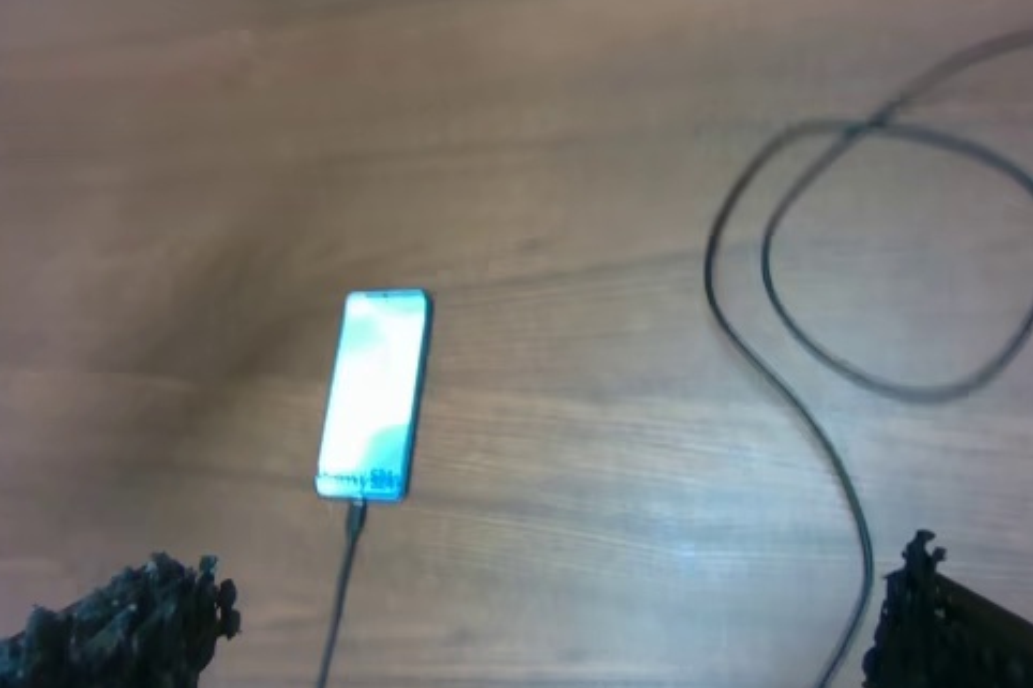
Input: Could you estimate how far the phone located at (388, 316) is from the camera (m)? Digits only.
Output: 0.544
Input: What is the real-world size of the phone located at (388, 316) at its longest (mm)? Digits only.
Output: 162
